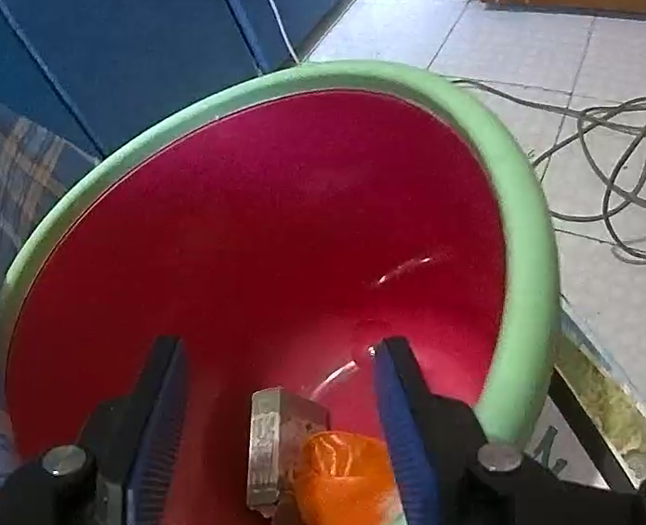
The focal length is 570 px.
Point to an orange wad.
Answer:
(345, 487)

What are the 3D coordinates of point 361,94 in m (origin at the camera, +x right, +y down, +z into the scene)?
(0.018, -0.075, 0.247)

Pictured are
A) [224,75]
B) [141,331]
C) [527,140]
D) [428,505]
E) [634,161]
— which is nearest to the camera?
[428,505]

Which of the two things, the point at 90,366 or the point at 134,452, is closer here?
the point at 134,452

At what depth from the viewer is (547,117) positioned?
2.970 feet

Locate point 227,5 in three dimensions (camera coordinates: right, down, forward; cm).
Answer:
(-18.1, -49.4, 100.9)

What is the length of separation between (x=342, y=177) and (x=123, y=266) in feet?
0.43

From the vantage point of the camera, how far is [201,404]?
371 millimetres

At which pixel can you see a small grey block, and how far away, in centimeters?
(277, 449), 36.7 centimeters

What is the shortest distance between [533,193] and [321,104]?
0.429 feet

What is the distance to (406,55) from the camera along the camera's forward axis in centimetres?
112.9

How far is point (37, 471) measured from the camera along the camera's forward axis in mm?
74

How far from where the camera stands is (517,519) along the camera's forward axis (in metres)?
0.07

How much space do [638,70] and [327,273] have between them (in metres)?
0.85

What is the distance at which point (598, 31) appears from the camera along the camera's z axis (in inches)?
38.67

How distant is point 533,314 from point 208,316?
0.25m

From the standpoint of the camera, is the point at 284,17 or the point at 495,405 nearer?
the point at 495,405

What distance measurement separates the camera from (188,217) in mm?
317

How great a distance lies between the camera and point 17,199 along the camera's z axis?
0.39m
